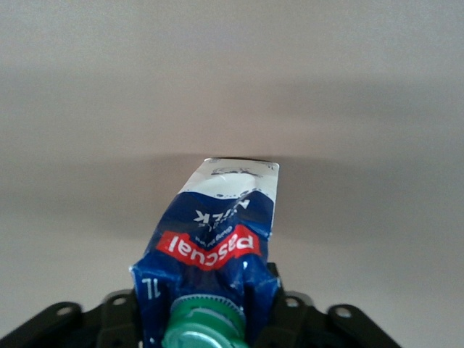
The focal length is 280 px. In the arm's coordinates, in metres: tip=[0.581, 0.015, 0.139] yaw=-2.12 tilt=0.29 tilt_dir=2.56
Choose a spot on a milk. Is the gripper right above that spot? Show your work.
Milk: at (217, 224)
Where the gripper would land: (222, 181)
Gap right in the picture ≈ 0.003 m
Gap up in the picture ≈ 0.044 m (measured parallel to the ground, though from here the point appears below the landing spot)
Picture right, in the arm's axes = (cos(yaw), sin(yaw)) = (cos(-2.12), sin(-2.12)) = (-0.522, -0.853)
Picture up, in the arm's axes = (-sin(yaw), cos(yaw)) = (0.853, -0.522)
Move = gap right · picture right + gap up · picture up = 0.003 · (-0.522, -0.853) + 0.044 · (0.853, -0.522) = (0.036, -0.026) m
New position = tip + move = (0.581, 0.015) + (0.036, -0.026) = (0.617, -0.011) m
Distance to move = √(0.036² + (-0.026)²) = 0.044 m
Lined up (within 0.02 m)? 0.044 ≥ 0.02, so no
